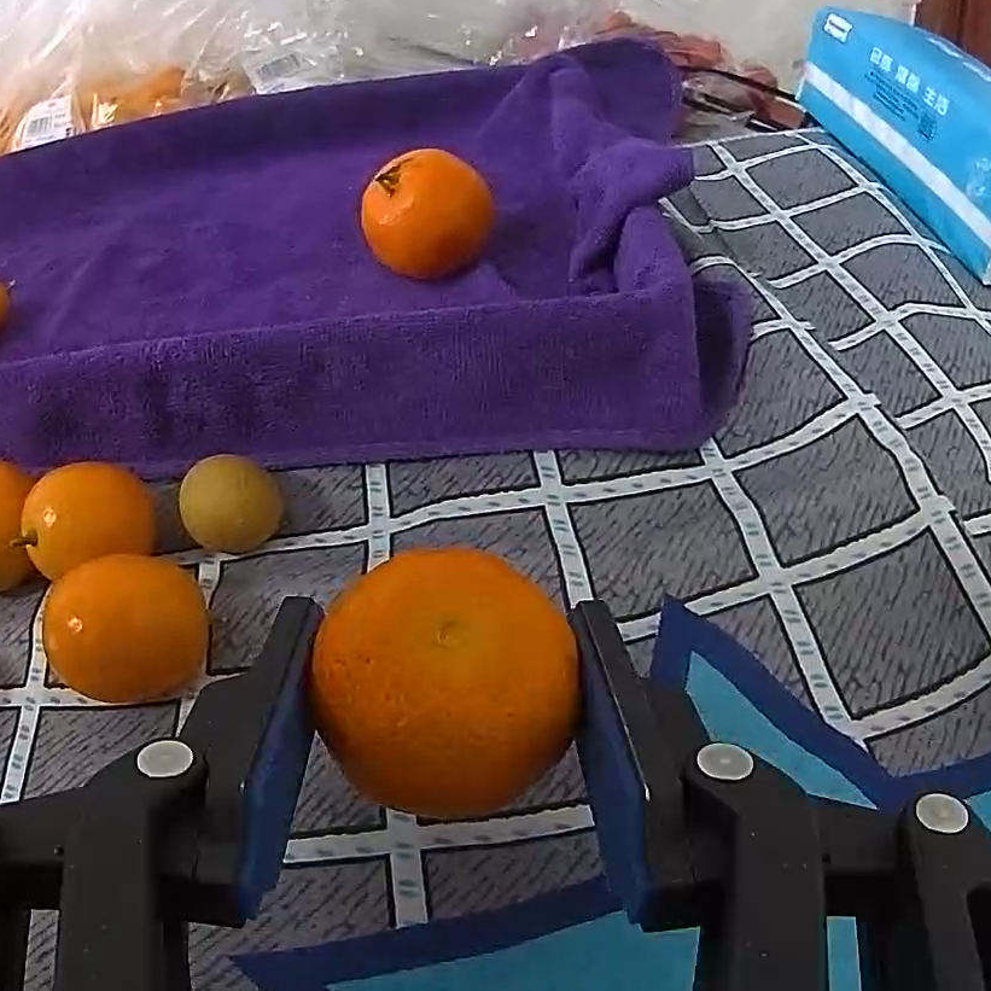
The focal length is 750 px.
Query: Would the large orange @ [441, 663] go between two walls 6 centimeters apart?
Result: Yep
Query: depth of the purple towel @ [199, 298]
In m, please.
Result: 0.247 meters
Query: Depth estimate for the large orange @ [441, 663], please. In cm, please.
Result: 9.3 centimeters
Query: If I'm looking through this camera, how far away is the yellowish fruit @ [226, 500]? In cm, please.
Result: 16.2 centimeters
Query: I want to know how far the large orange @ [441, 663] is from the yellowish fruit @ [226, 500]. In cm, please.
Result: 8.5 centimeters
